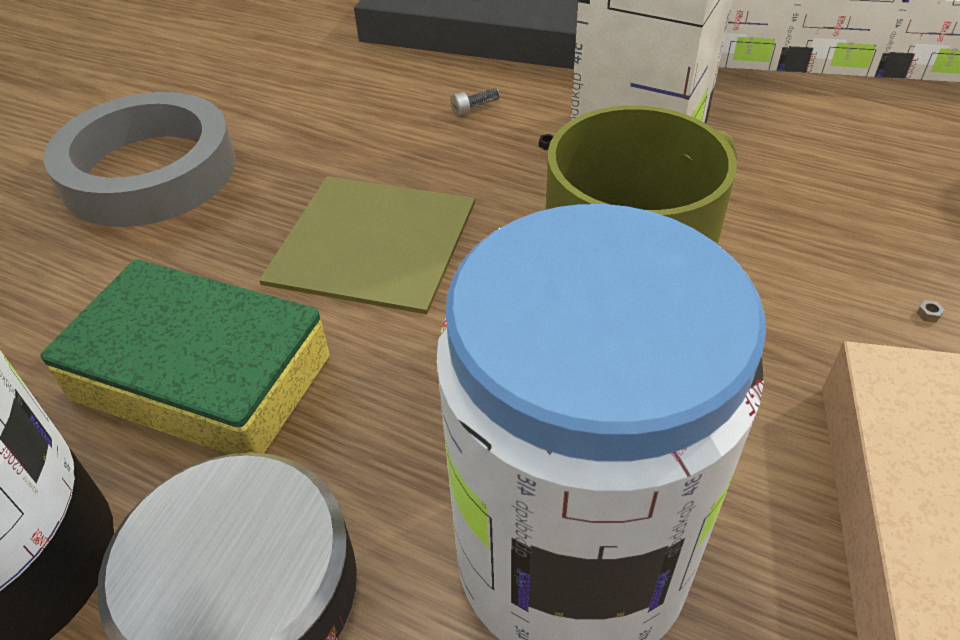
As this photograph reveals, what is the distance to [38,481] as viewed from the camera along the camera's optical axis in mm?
264

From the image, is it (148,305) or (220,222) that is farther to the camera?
(220,222)

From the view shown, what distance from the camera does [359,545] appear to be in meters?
0.312

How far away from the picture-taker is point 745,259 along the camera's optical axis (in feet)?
1.370

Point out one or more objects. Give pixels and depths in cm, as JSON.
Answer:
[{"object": "bolt", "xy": [471, 101], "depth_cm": 51.2}, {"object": "sponge", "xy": [190, 357], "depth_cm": 33.8}]

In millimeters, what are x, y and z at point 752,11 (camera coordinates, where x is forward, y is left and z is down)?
(518, -178, -202)

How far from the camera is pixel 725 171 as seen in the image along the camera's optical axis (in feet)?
1.013

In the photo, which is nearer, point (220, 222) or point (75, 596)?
point (75, 596)

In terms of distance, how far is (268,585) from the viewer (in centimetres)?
26.5

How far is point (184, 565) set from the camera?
27.0 cm

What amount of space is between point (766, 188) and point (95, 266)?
14.84 inches

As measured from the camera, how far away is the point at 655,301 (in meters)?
0.201

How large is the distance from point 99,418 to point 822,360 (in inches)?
13.08

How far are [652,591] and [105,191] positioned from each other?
1.172ft

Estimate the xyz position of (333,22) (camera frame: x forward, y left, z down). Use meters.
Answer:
(0.613, 0.113, -0.230)

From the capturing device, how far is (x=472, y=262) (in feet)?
0.699

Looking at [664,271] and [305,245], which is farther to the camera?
[305,245]

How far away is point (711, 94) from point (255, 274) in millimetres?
287
